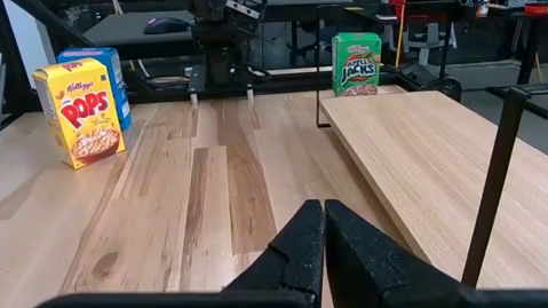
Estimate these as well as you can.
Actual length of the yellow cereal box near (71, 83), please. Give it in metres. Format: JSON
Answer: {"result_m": 0.129}
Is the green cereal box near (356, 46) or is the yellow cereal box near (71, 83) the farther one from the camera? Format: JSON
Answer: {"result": "green cereal box"}
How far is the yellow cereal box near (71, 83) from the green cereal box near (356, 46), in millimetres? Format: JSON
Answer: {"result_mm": 418}
